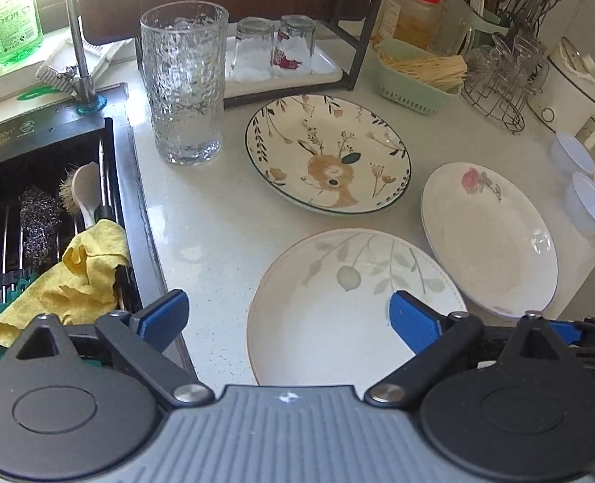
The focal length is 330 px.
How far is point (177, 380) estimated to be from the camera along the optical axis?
0.06m

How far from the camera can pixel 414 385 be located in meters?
0.06

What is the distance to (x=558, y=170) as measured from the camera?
48.7 centimetres

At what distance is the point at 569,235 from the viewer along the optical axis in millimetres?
396

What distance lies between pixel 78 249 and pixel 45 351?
0.780 feet

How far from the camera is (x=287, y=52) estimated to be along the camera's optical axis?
41.4 centimetres

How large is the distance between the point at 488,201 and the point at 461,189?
0.157 ft

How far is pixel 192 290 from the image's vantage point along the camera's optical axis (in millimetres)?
267

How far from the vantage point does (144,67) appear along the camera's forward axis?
239 millimetres

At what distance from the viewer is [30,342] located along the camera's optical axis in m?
0.07

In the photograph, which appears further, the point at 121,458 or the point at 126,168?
the point at 126,168

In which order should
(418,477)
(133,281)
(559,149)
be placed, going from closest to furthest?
1. (418,477)
2. (133,281)
3. (559,149)

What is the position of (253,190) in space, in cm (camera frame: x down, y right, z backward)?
(-5.0, -4.4, -33.0)

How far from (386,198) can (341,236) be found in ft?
0.27

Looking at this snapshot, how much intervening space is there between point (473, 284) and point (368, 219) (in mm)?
130

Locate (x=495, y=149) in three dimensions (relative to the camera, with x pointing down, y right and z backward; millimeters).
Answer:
(-143, 323, -461)

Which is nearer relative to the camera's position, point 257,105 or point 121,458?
point 121,458
